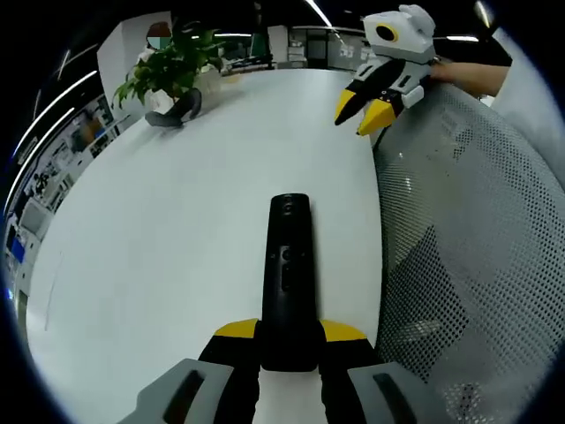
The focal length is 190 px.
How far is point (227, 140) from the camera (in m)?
0.289
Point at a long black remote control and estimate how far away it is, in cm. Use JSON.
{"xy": [291, 331], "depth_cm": 10.3}
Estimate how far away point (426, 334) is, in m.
0.102
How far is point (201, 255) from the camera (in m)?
0.160
